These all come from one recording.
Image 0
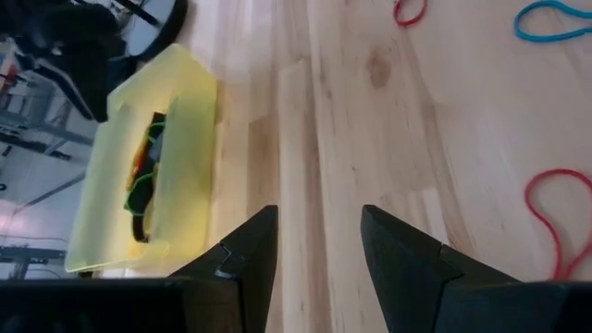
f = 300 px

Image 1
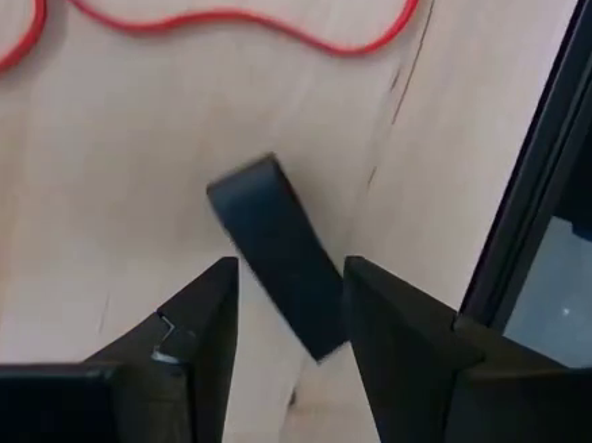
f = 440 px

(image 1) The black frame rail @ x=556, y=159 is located 8.8 cm from the end effector's fingertips.
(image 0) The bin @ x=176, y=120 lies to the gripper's left.
